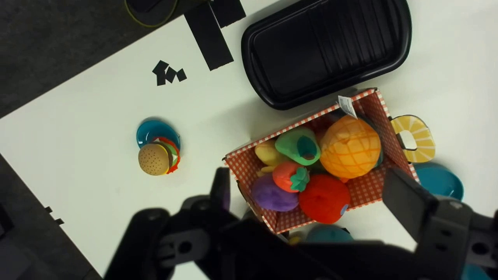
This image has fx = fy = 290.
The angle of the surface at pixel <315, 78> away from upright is 89 deg.
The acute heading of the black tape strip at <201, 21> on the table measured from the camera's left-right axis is 65 deg.
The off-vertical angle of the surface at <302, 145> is 37 deg.
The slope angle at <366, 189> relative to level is 77 deg.
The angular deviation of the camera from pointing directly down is 26 deg.
